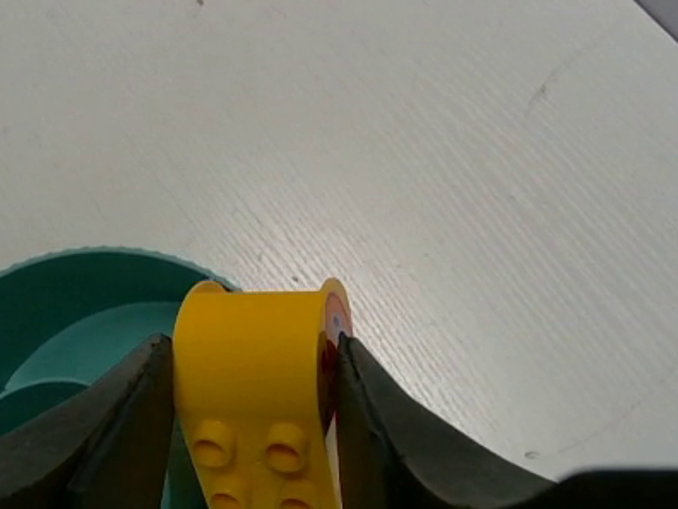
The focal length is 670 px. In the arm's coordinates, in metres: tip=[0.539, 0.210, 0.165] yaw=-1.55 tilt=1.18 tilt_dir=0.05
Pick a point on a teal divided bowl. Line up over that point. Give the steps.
Teal divided bowl: pixel (31, 336)
Spot straight below the gripper: (256, 352)
Offset right in the picture: about -0.088 m
Offset up in the picture: about 0.020 m
Picture right, in the arm's axes = (cos(yaw), sin(yaw)) = (cos(-1.55), sin(-1.55)) = (0.021, -1.000)
Picture up, in the arm's axes = (-sin(yaw), cos(yaw)) = (1.000, 0.021)
Move = offset right * picture right + offset up * picture up = -0.088 * (0.021, -1.000) + 0.020 * (1.000, 0.021) = (0.018, 0.088) m
Target = tip + move = (0.539, 0.210) + (0.018, 0.088) = (0.557, 0.298) m
Distance to move = sqrt(0.018^2 + 0.088^2) = 0.090 m
Lined up before the move (within 0.02 m)? 0.090 >= 0.02, so no
